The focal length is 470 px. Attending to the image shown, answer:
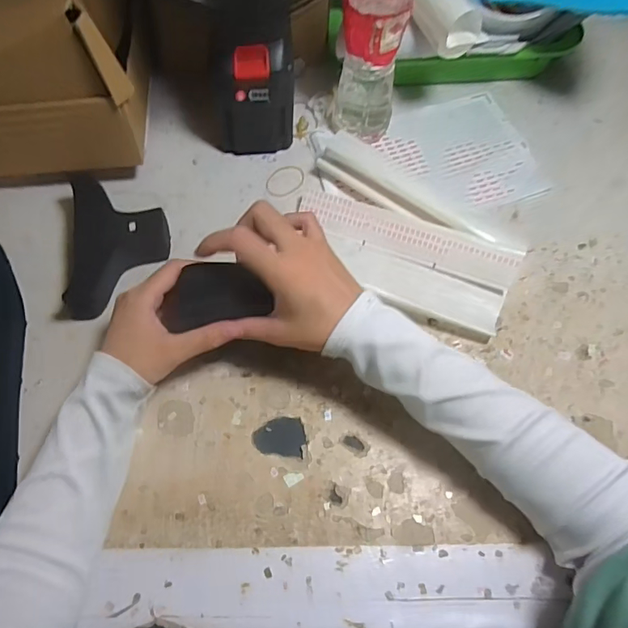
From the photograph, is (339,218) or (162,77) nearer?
(339,218)

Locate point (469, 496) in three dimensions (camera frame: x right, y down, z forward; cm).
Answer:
(11.7, 14.2, 35.2)

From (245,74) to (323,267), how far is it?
8.68 inches

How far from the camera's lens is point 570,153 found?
53.2 cm

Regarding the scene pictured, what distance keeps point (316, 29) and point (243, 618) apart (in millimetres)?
578

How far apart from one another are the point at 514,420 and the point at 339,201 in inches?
10.42

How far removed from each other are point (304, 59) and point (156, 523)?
1.689 ft

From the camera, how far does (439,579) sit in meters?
0.321

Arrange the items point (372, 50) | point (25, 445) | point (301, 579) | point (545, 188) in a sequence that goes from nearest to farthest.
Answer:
point (301, 579) → point (25, 445) → point (372, 50) → point (545, 188)

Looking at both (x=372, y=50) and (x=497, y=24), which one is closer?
(x=372, y=50)

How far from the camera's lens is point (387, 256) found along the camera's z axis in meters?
0.462

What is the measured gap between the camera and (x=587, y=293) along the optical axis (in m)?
0.450

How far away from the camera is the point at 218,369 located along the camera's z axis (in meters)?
0.398

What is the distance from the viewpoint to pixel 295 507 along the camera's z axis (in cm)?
34.1

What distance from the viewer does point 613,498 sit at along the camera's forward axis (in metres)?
0.289

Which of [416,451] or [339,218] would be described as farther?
[339,218]

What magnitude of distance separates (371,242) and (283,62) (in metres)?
0.173

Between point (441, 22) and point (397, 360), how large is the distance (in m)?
0.315

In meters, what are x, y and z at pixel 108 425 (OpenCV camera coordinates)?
(-0.152, 0.083, 0.323)

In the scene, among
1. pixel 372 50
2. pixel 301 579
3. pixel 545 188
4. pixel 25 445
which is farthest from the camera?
pixel 545 188

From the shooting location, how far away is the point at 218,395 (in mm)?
384

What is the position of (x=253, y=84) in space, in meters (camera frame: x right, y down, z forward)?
(-0.058, -0.198, 0.457)

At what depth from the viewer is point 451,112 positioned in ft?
1.843
